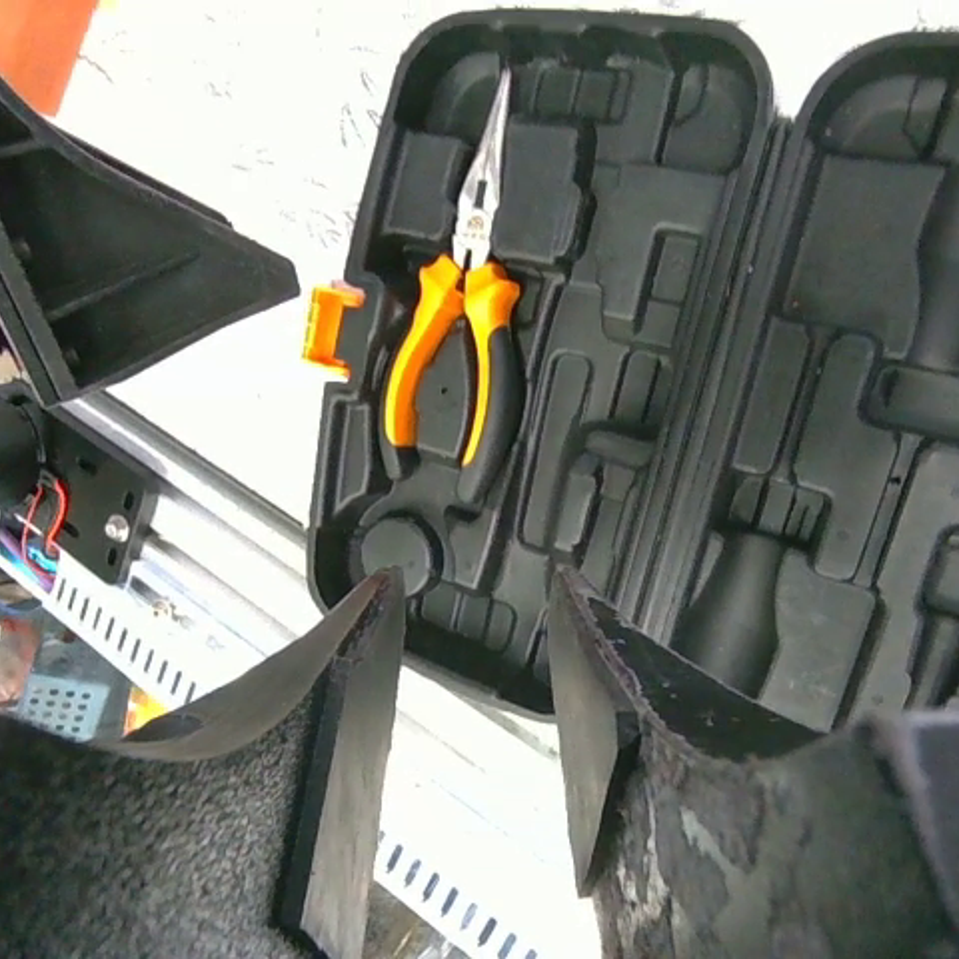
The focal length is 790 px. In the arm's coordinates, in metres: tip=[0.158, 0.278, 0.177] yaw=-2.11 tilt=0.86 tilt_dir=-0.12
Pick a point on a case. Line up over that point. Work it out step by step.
Case: at (816, 348)
Going straight down, the gripper lands at: (649, 503)
Gap right in the image ≈ 0.051 m
Gap up in the image ≈ 0.053 m
Image right, in the arm's axes = (cos(yaw), sin(yaw)) = (cos(-2.11), sin(-2.11)) = (-0.513, -0.858)
Image up, in the arm's axes = (-sin(yaw), cos(yaw)) = (0.858, -0.513)
Move = gap right · image right + gap up · image up = 0.051 · (-0.513, -0.858) + 0.053 · (0.858, -0.513) = (0.019, -0.071) m
Target = tip + move = (0.158, 0.278) + (0.019, -0.071) = (0.177, 0.207) m
Length of the move = √(0.019² + (-0.071)²) = 0.073 m
Already lined up (within 0.02 m)? 0.073 ≥ 0.02, so no
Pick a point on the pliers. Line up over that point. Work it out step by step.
Pliers: at (464, 284)
Going straight down, the gripper lands at: (649, 503)
Gap right in the image ≈ -0.077 m
Gap up in the image ≈ 0.081 m
Image right, in the arm's axes = (cos(yaw), sin(yaw)) = (cos(-2.11), sin(-2.11)) = (-0.513, -0.858)
Image up, in the arm's axes = (-sin(yaw), cos(yaw)) = (0.858, -0.513)
Move = gap right · image right + gap up · image up = -0.077 · (-0.513, -0.858) + 0.081 · (0.858, -0.513) = (0.109, 0.025) m
Target = tip + move = (0.158, 0.278) + (0.109, 0.025) = (0.267, 0.303) m
Length of the move = √(0.109² + 0.025²) = 0.112 m
Already lined up (within 0.02 m)? 0.112 ≥ 0.02, so no
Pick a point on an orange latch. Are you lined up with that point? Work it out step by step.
Orange latch: at (336, 298)
Going straight down, the gripper lands at: (649, 503)
Gap right in the image ≈ -0.144 m
Gap up in the image ≈ 0.081 m
Image right, in the arm's axes = (cos(yaw), sin(yaw)) = (cos(-2.11), sin(-2.11)) = (-0.513, -0.858)
Image up, in the arm's axes = (-sin(yaw), cos(yaw)) = (0.858, -0.513)
Move = gap right · image right + gap up · image up = -0.144 · (-0.513, -0.858) + 0.081 · (0.858, -0.513) = (0.143, 0.082) m
Target = tip + move = (0.158, 0.278) + (0.143, 0.082) = (0.301, 0.360) m
Length of the move = √(0.143² + 0.082²) = 0.165 m
Lined up (within 0.02 m)? 0.165 ≥ 0.02, so no
